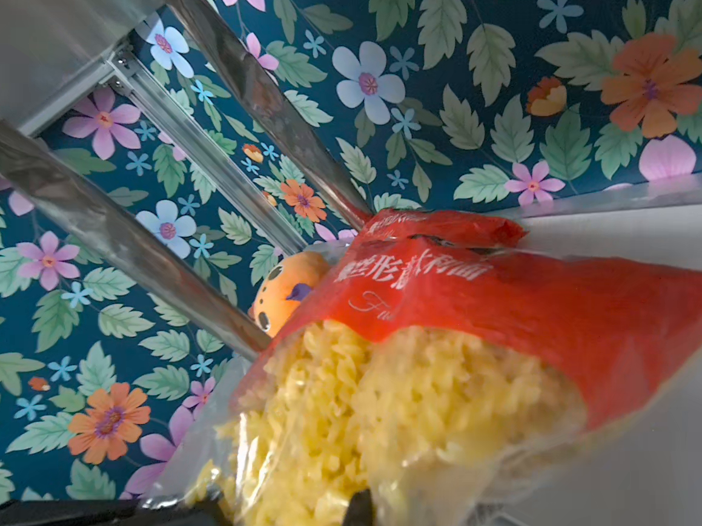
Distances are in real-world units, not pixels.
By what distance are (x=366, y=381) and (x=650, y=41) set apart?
1.146 feet

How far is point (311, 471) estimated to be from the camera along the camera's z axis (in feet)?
0.351

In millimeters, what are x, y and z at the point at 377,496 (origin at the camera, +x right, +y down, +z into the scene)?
(6, 46, 83)

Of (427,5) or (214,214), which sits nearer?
(427,5)

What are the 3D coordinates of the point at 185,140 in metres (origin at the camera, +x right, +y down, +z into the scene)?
(-0.259, -0.183, 0.679)

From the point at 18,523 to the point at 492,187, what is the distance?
463 mm

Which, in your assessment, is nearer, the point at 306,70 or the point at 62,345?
the point at 306,70

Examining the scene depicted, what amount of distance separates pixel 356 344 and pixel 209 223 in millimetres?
659

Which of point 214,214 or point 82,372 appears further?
point 214,214

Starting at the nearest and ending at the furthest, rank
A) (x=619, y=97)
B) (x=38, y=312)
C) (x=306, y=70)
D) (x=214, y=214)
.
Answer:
1. (x=619, y=97)
2. (x=306, y=70)
3. (x=38, y=312)
4. (x=214, y=214)

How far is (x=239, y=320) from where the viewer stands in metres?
0.345

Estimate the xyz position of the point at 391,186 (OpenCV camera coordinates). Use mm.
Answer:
(60, -98, 557)

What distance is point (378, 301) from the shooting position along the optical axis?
0.408 ft

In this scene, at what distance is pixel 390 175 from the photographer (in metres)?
0.542

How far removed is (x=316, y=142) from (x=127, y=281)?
16.33 inches

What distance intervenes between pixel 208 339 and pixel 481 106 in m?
0.551

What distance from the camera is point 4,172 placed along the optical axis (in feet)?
0.865

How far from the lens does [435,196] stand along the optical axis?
1.737ft

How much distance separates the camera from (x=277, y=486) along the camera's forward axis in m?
0.115

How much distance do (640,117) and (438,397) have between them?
0.369 meters

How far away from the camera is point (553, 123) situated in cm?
38.1

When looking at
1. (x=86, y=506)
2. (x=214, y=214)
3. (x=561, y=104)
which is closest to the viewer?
(x=86, y=506)

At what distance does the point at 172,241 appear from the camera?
68.7cm
